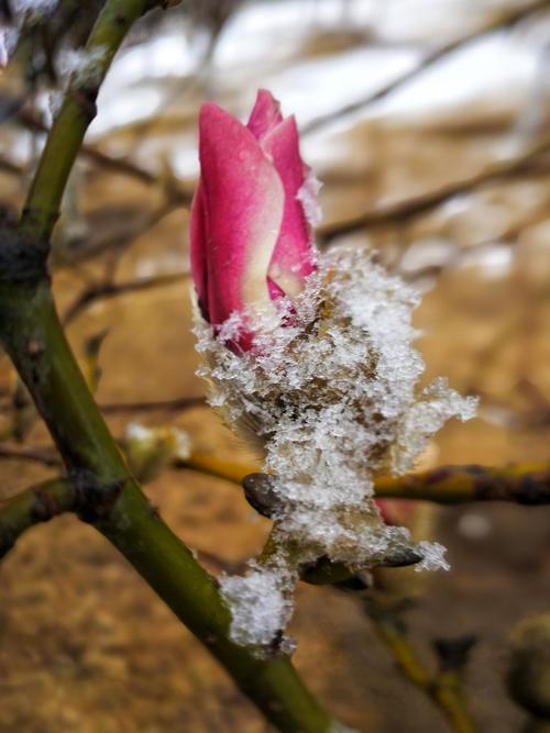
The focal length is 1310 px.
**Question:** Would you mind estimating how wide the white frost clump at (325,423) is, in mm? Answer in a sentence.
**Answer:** It's about 40 mm across.

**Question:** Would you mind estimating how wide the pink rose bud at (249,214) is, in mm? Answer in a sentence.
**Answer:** It's about 17 mm across.

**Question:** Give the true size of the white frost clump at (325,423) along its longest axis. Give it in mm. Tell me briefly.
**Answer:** 60 mm, roughly.

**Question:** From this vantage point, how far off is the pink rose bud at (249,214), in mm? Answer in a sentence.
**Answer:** The pink rose bud at (249,214) sits about 198 mm away.

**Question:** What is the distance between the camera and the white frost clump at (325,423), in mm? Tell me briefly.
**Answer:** About 200 mm.

